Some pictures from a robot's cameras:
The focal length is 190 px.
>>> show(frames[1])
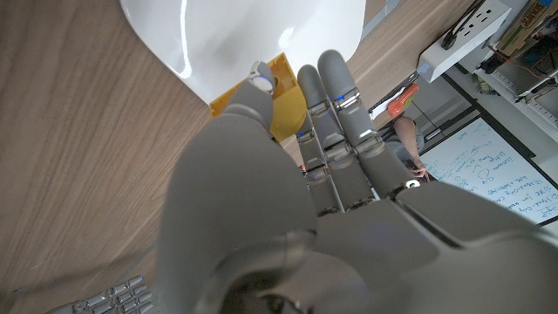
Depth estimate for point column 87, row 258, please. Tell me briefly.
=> 40.6 centimeters from the camera.
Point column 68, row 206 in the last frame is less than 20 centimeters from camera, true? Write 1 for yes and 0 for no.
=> 0
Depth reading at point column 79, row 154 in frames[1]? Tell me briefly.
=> Somewhere near 21.4 centimeters.
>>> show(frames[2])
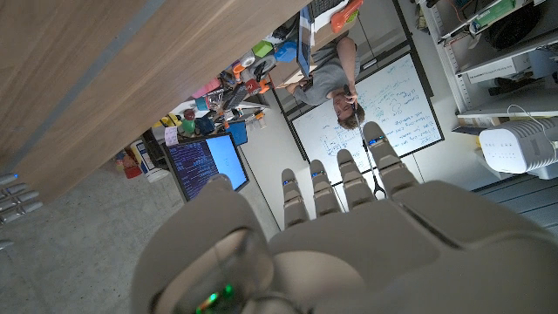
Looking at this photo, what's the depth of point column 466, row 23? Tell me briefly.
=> Roughly 132.4 centimeters.
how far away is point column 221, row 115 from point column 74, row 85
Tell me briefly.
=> Straight line: 102.1 centimeters.
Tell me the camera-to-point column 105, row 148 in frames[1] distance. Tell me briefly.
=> 22.3 centimeters or so.
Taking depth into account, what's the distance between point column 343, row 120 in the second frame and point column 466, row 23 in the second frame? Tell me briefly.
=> 98.0 centimeters
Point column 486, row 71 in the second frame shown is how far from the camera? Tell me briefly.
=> The camera is 147.4 centimeters from point column 486, row 71 in the second frame shown.
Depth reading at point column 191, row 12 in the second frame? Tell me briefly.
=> Roughly 31.8 centimeters from the viewpoint.
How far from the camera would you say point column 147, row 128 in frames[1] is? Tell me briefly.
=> Maybe 23.1 centimeters.
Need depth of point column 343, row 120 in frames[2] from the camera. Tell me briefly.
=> That's 152.6 centimeters.
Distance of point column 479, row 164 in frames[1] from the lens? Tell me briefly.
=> Maybe 153.2 centimeters.
